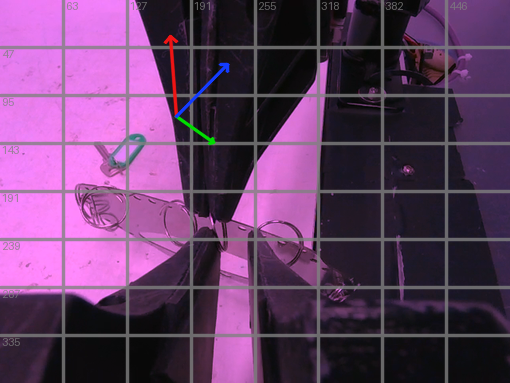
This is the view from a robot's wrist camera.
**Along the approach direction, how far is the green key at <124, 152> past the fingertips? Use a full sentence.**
For the fingertips to be even with the green key at <124, 152>, the arm must advance 16.8 centimeters.

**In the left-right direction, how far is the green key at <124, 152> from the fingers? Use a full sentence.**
The lateral offset of the green key at <124, 152> from the gripper fingertips is 11.4 centimeters to the left.

